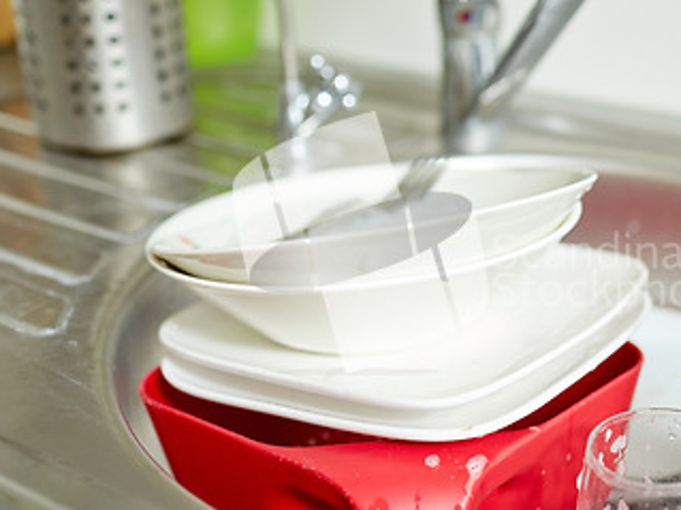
1. What's the depth to the white bowl seen at (310, 195) (millimeters)?
763 millimeters
2. The spot at pixel (306, 479) — depth (millimeters)?
609 millimeters
3. Checking: how far is the spot at pixel (5, 116) from my camera right now (millimeters)?
997 millimeters
